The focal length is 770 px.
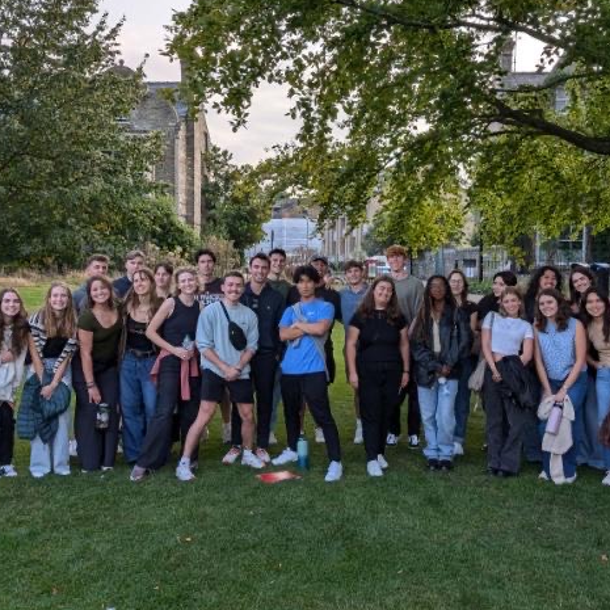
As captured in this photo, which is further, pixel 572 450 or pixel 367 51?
pixel 367 51

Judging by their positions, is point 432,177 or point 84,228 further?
point 84,228

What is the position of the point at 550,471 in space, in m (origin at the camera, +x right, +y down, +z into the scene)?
(2.32, 1.57, 7.17)

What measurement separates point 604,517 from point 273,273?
14.9ft

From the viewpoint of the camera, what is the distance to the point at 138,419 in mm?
7816

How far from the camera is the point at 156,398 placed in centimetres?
766

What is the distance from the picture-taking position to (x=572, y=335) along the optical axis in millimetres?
7250

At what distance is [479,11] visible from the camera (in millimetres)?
9282

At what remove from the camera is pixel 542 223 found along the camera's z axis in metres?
15.1

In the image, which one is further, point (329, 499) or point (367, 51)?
point (367, 51)

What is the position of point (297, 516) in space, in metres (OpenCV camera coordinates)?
(-0.06, 1.68, 6.13)

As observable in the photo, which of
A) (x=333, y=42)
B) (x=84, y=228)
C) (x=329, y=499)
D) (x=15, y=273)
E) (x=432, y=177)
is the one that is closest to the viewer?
(x=329, y=499)

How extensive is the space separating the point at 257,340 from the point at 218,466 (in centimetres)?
132

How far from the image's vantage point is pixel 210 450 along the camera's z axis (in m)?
8.61

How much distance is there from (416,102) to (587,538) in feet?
18.0

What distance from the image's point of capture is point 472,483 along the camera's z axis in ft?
23.3

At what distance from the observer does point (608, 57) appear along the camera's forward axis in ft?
24.7

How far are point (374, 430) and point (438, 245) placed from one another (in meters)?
22.7

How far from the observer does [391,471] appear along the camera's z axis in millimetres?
7482

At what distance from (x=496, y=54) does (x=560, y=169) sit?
5591 mm

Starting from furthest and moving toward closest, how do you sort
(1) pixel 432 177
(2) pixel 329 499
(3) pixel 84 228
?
(3) pixel 84 228 > (1) pixel 432 177 > (2) pixel 329 499

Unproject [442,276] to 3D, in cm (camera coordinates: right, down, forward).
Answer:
(139, -29, 769)

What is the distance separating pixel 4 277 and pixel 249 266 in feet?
88.2
